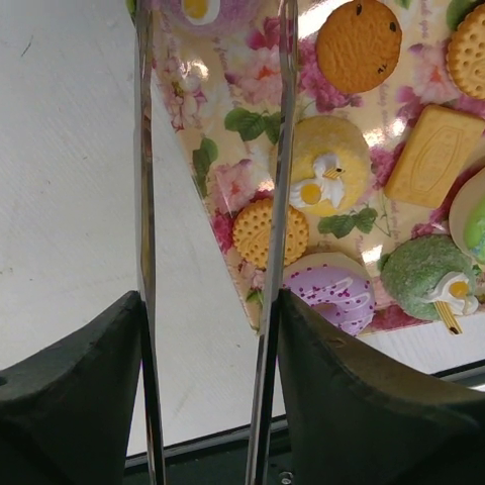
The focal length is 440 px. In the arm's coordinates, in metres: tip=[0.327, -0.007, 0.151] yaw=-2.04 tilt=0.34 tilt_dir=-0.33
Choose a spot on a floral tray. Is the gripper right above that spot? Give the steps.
Floral tray: pixel (216, 71)
Spot straight below the gripper: (222, 162)
Error right in the image ≈ -0.004 m
Error up in the image ≈ 0.052 m
Image right, in the arm's axes = (cos(yaw), sin(yaw)) = (cos(-2.04), sin(-2.04)) = (-0.452, -0.892)
Image up, in the arm's axes = (-sin(yaw), cos(yaw)) = (0.892, -0.452)
Move = error right · image right + error up · image up = -0.004 · (-0.452, -0.892) + 0.052 · (0.892, -0.452) = (0.048, -0.020) m
Target = tip + move = (0.327, -0.007) + (0.048, -0.020) = (0.375, -0.027) m
Distance to move = √(0.048² + (-0.020)²) = 0.052 m
Lined up (within 0.02 m)? 0.052 ≥ 0.02, so no
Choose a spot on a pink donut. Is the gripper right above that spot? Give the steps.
Pink donut: pixel (326, 278)
Spot straight below the gripper: (222, 162)
Error right in the image ≈ 0.065 m
Error up in the image ≈ -0.064 m
Image right, in the arm's axes = (cos(yaw), sin(yaw)) = (cos(-2.04), sin(-2.04)) = (-0.452, -0.892)
Image up, in the arm's axes = (-sin(yaw), cos(yaw)) = (0.892, -0.452)
Move = error right · image right + error up · image up = 0.065 · (-0.452, -0.892) + (-0.064) · (0.892, -0.452) = (-0.086, -0.029) m
Target = tip + move = (0.327, -0.007) + (-0.086, -0.029) = (0.241, -0.036) m
Distance to move = √((-0.086)² + (-0.029)²) = 0.091 m
Lined up (within 0.02 m)? 0.091 ≥ 0.02, so no
